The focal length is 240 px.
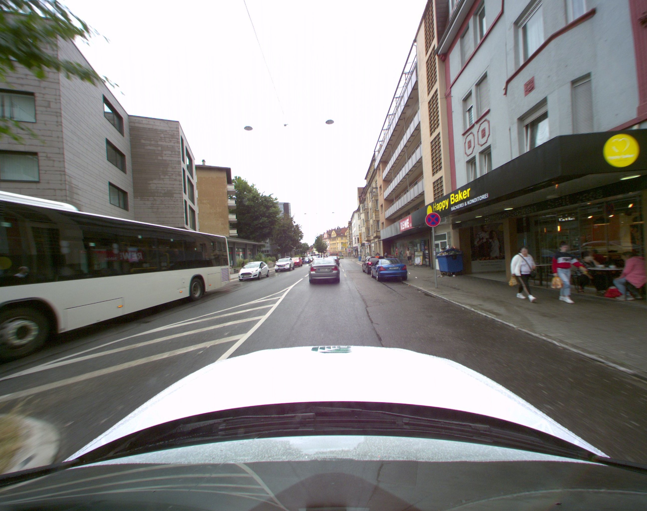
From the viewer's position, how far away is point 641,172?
524 centimetres

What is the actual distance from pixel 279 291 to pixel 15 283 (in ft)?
24.2

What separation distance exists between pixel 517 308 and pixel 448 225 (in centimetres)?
1098

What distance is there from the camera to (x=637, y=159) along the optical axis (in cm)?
493

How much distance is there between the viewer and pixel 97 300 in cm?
590

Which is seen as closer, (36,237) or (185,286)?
(36,237)

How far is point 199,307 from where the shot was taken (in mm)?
8456

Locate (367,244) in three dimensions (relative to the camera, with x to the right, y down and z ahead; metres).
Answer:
(8.36, -2.03, 50.81)

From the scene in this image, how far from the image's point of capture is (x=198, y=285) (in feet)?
35.3

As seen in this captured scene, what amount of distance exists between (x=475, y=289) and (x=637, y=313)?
413 cm

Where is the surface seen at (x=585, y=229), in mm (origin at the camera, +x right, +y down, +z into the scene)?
(12448, -1150, 11683)

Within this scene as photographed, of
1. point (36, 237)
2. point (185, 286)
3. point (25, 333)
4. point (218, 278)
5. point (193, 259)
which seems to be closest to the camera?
point (25, 333)

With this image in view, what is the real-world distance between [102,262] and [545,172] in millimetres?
12453

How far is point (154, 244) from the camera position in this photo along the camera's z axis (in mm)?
11037

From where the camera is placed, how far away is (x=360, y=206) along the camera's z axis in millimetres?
62167

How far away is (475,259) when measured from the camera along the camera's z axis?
1384cm

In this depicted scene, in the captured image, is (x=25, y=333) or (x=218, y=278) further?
(x=218, y=278)

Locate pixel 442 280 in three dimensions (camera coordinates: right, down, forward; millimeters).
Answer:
(5764, 1282, 12149)

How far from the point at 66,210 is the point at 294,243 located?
53365 millimetres

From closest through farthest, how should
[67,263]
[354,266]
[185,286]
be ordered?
[67,263], [185,286], [354,266]

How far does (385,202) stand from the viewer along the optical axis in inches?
1324

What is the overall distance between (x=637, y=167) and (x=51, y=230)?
14326mm
